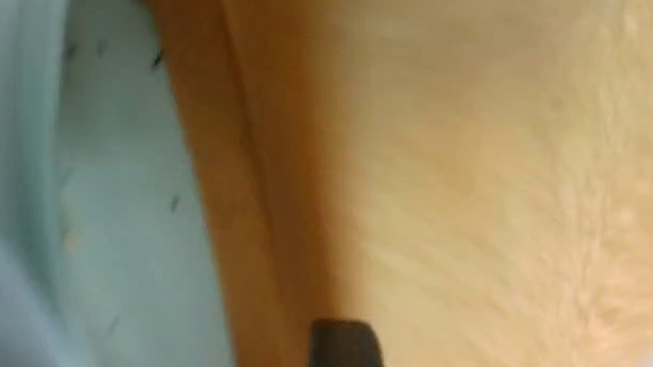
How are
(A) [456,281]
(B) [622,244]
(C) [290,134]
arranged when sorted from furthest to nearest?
1. (B) [622,244]
2. (A) [456,281]
3. (C) [290,134]

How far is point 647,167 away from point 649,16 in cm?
2.8

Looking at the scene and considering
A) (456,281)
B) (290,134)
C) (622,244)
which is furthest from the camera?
(622,244)

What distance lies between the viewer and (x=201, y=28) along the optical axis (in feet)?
0.43

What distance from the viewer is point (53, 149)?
135mm

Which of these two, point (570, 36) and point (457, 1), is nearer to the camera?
point (457, 1)

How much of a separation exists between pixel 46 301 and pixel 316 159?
0.05 meters

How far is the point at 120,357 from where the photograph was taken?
15.1 centimetres

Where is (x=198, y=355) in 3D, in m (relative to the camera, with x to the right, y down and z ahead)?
(-0.022, 0.029, 0.163)

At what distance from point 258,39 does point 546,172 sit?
0.195ft

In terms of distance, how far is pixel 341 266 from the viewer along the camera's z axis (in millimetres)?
129

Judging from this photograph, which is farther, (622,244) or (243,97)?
(622,244)

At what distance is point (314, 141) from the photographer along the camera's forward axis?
0.12 m

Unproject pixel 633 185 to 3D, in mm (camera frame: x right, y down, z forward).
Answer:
(55, 0, 180)

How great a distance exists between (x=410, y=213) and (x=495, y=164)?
19 mm

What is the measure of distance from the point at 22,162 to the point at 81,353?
30 millimetres

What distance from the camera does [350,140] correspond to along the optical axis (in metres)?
0.12

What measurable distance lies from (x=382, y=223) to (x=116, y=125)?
4.4cm

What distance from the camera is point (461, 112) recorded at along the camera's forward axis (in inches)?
5.49

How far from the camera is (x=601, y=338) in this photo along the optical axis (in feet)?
0.59

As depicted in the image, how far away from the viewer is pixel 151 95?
149 millimetres

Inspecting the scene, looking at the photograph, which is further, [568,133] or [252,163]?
[568,133]

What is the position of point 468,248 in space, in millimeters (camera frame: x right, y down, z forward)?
(21, 10, 147)
